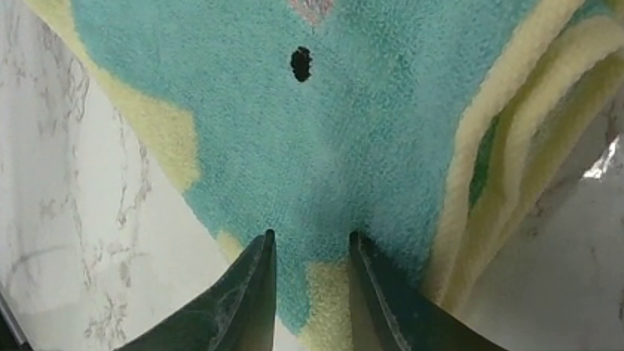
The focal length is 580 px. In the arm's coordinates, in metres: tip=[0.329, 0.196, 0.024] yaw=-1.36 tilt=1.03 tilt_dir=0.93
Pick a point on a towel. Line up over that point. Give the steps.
Towel: at (346, 15)
Spot straight below the gripper: (316, 249)
Offset right in the picture ≈ 0.008 m
Offset up in the picture ≈ 0.058 m
Picture right, in the arm's axes = (cos(yaw), sin(yaw)) = (cos(-1.36), sin(-1.36)) = (0.209, -0.978)
Picture up, in the arm's axes = (-sin(yaw), cos(yaw)) = (0.978, 0.209)
Move = offset right * picture right + offset up * picture up = 0.008 * (0.209, -0.978) + 0.058 * (0.978, 0.209) = (0.058, 0.004) m
Target = tip + move = (0.329, 0.196) + (0.058, 0.004) = (0.387, 0.200) m
Distance to move = sqrt(0.058^2 + 0.004^2) = 0.058 m
Lined up already (within 0.02 m)? 0.058 >= 0.02, so no
